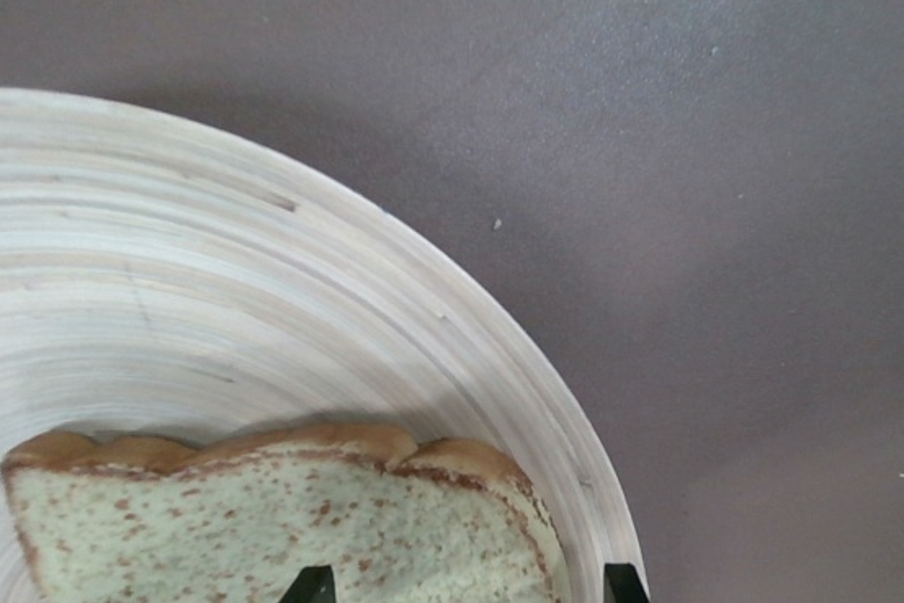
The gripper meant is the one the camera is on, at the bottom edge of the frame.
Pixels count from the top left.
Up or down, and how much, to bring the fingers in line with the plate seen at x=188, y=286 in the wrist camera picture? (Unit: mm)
78mm up.

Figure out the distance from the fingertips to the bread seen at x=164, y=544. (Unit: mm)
79mm.

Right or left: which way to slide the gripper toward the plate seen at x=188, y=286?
Left.

